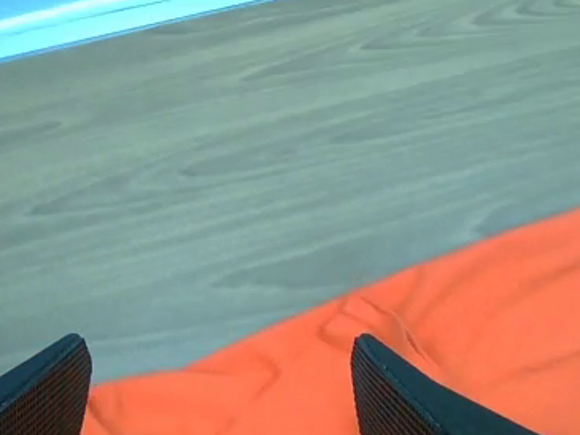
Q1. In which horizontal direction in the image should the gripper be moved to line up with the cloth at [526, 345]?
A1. Right.

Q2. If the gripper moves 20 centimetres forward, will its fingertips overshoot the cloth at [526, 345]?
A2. Yes.

